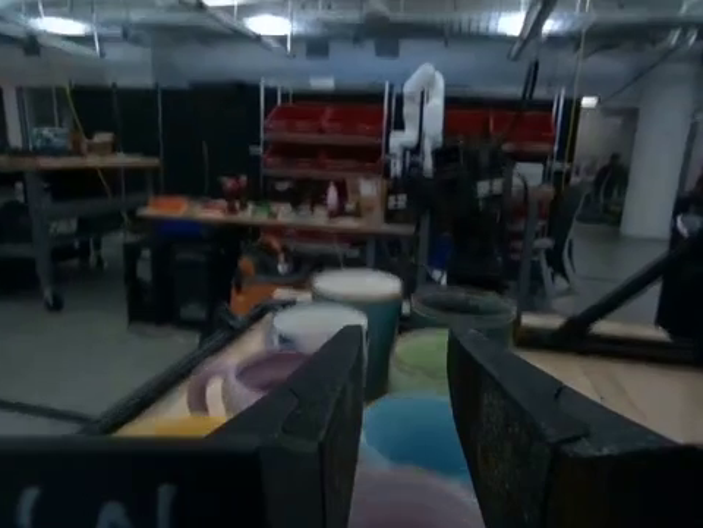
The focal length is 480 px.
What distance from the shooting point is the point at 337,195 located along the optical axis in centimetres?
320.9

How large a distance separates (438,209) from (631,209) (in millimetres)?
4884

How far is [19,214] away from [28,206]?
0.176 metres

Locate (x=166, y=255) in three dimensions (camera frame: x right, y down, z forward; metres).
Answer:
(-1.186, -0.052, 3.078)

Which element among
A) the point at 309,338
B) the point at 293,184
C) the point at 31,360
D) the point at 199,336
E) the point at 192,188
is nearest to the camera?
the point at 309,338

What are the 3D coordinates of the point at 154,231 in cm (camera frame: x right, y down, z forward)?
(-133.0, -22.3, 324.7)

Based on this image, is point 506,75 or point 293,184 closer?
point 293,184

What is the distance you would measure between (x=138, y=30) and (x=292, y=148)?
2475mm

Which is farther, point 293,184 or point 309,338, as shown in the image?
point 293,184

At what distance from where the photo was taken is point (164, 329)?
10.190 ft

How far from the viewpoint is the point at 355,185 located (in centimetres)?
318.0

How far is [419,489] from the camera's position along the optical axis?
0.705ft

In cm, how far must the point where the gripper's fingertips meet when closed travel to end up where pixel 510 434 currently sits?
4.0

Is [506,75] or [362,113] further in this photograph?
[506,75]

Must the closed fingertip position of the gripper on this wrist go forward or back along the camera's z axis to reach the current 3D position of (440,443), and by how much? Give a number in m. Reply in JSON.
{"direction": "forward", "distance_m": 0.197}

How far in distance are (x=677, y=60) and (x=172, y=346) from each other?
5.032 meters

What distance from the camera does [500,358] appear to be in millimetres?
85

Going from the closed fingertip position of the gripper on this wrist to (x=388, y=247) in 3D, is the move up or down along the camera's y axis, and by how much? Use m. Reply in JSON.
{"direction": "up", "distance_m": 0.124}

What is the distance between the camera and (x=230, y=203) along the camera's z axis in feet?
10.862

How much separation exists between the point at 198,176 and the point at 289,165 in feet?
3.497

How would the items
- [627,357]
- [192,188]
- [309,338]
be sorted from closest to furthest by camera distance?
1. [309,338]
2. [627,357]
3. [192,188]

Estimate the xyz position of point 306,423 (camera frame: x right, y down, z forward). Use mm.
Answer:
(-6, 21, 63)

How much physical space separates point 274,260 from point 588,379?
7.598 ft

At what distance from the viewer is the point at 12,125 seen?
4.288 meters

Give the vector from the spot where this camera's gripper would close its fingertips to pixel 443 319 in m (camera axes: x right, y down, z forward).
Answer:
(0.069, 0.030, 0.319)

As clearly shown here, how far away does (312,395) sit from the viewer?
7.1cm

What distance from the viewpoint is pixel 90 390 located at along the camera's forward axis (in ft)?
7.599
